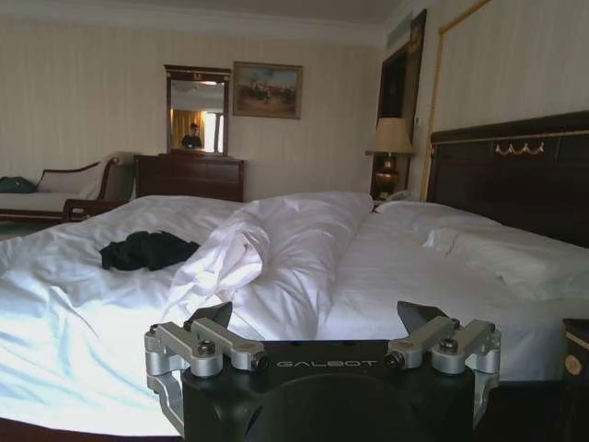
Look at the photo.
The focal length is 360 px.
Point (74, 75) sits 4042 mm from the camera.
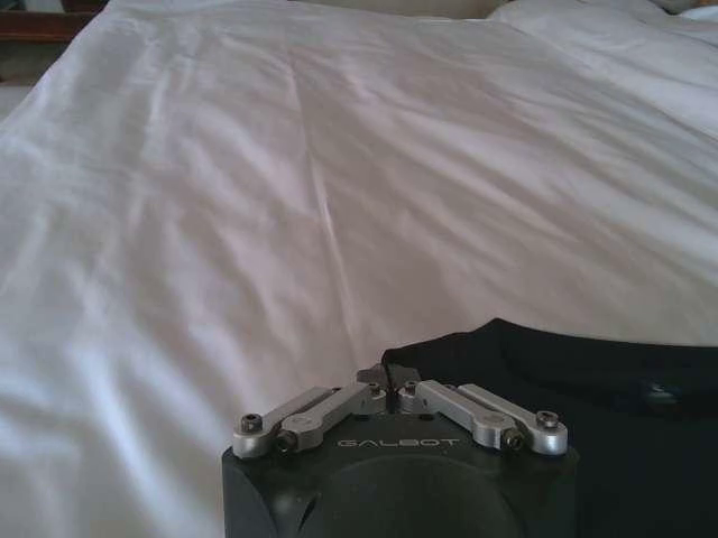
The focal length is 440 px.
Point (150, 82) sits 707 mm from the camera.
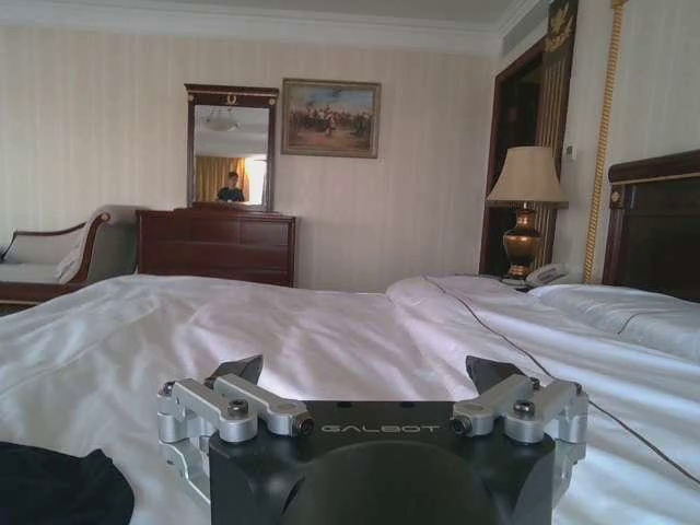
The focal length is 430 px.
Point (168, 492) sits 451 mm from the camera.
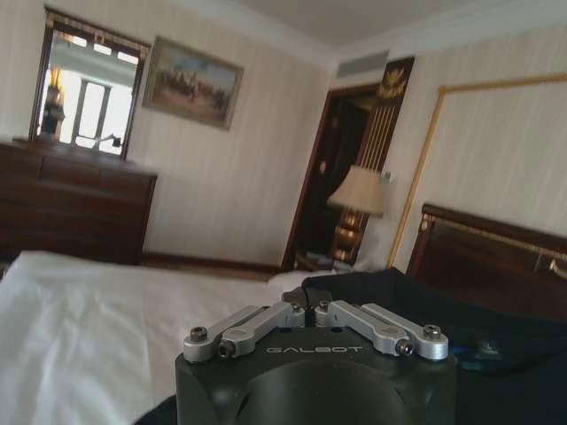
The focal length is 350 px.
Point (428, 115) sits 2461 mm from the camera.
